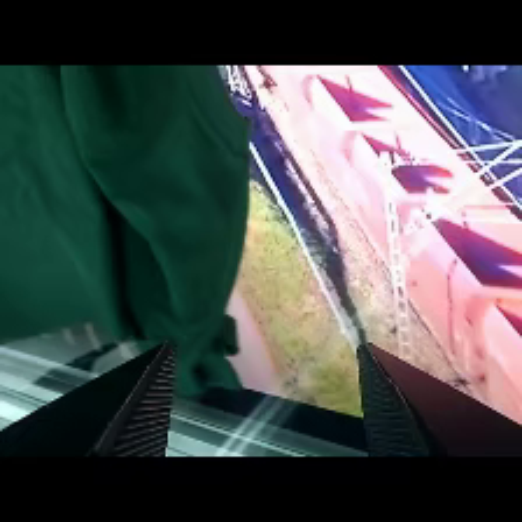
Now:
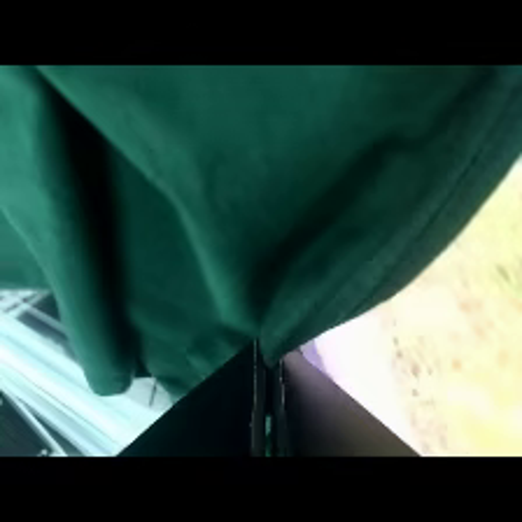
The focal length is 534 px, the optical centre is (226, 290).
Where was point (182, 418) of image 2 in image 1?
on the gripper
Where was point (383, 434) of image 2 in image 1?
on the gripper
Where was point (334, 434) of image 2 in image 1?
on the gripper
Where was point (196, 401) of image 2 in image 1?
on the gripper
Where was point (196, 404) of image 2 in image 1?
on the gripper
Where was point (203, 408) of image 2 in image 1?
on the gripper
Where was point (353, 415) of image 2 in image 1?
on the gripper
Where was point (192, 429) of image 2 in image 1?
on the gripper
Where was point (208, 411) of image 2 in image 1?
on the gripper
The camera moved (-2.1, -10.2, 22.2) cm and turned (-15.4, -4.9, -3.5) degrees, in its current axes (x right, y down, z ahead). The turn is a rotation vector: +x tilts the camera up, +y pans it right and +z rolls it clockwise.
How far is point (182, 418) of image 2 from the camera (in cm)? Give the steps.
Same point in image 1: it moves with the camera, so can't triangulate
Depth ≈ 11.7 cm
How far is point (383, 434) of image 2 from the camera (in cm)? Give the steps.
Same point in image 1: it moves with the camera, so can't triangulate
Depth ≈ 11.0 cm
